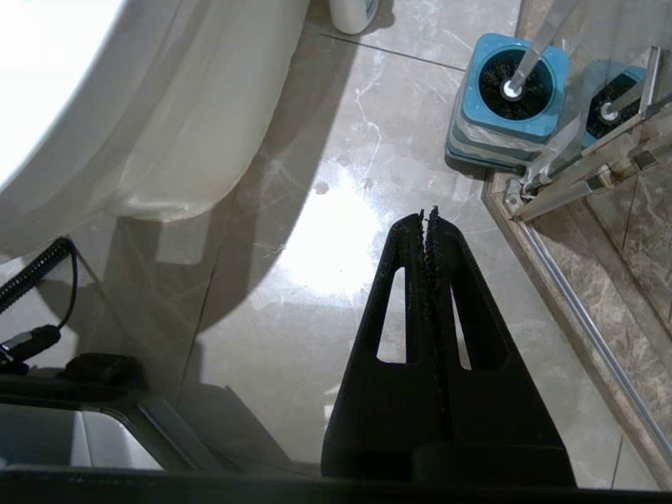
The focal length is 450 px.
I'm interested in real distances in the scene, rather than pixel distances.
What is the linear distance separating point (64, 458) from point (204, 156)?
1.125 ft

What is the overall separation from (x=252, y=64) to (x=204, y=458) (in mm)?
442

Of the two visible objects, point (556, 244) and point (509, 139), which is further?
point (556, 244)

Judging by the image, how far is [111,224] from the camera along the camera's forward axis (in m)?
0.666

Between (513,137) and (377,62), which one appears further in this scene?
(377,62)

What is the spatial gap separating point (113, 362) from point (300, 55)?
0.476 metres

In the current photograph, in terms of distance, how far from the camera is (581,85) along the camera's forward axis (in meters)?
0.405

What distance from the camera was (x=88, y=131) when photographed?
0.273m

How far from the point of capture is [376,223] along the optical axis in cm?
62.9

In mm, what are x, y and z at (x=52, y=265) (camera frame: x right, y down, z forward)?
(-391, 19, 660)

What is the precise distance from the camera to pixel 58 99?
0.240 metres

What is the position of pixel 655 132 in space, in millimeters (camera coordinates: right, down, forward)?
(207, -78, 271)

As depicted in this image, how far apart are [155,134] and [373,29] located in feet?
1.310

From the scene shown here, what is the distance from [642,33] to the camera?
0.996ft

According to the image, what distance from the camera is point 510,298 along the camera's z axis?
1.979ft

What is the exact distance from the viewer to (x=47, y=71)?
24.3cm

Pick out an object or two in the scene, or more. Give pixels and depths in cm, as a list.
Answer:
- toilet brush (524, 76): 42.6 cm

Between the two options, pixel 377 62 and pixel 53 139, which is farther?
pixel 377 62
